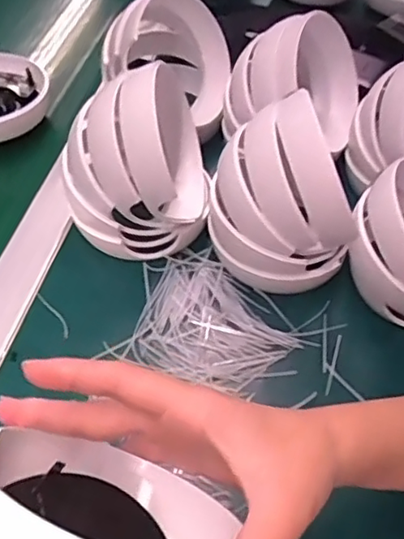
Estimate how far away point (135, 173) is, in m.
0.396
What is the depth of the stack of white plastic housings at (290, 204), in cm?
43.1
